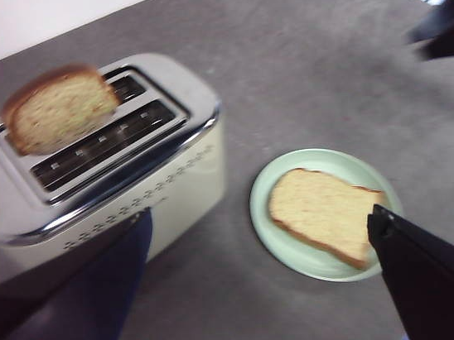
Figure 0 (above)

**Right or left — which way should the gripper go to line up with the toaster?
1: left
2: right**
1

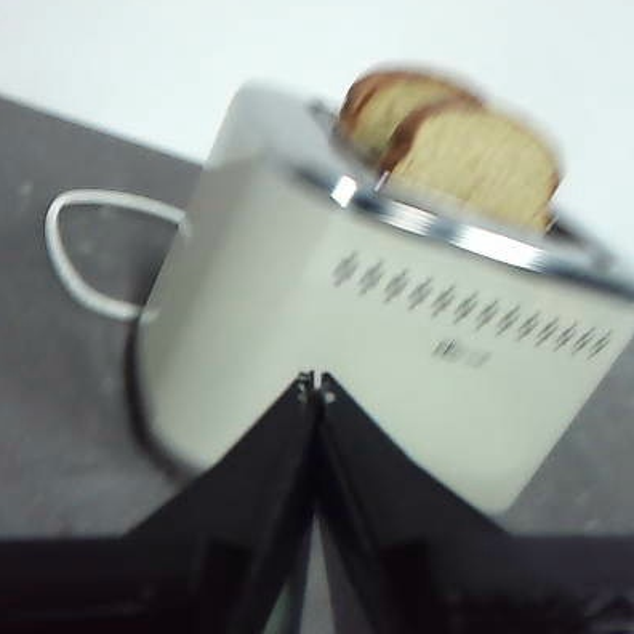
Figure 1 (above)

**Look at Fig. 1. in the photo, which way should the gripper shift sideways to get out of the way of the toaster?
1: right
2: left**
2

